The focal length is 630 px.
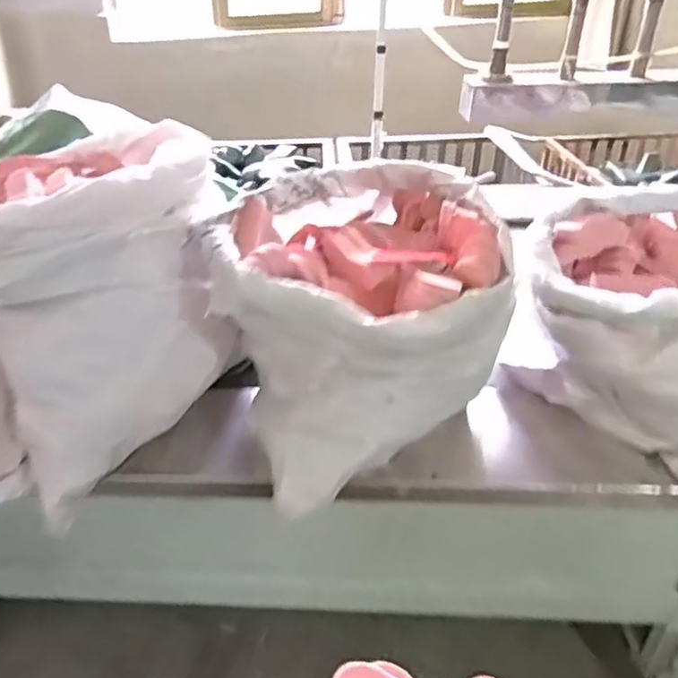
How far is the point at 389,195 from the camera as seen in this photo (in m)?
1.108

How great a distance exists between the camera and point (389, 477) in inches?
39.75

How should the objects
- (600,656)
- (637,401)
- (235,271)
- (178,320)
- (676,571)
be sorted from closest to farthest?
(235,271) < (178,320) < (637,401) < (676,571) < (600,656)

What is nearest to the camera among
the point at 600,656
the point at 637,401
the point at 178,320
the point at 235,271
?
the point at 235,271

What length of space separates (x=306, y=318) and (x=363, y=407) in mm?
196

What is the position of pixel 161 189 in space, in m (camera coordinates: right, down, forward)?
(-0.262, -0.218, 0.865)

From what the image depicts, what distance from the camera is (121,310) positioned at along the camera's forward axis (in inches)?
34.39

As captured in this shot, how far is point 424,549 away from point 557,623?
39.3 cm

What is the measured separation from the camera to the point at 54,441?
0.894 metres

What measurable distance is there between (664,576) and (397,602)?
571mm

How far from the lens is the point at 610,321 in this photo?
1001 millimetres

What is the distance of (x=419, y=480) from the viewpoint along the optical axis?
1037mm

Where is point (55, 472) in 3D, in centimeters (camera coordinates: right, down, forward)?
(-42.4, 19.4, 88.8)

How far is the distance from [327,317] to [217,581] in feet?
3.514

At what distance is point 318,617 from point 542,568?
1.774ft

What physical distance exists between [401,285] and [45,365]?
0.541m

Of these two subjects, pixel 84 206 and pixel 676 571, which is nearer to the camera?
pixel 84 206

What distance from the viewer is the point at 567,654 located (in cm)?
160.2

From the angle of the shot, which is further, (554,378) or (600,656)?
(600,656)

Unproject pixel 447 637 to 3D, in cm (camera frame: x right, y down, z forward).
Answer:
(23.9, 70.3, 158.5)

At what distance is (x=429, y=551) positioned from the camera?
157.1 cm

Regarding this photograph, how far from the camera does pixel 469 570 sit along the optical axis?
5.248 feet

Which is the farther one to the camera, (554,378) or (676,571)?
(676,571)
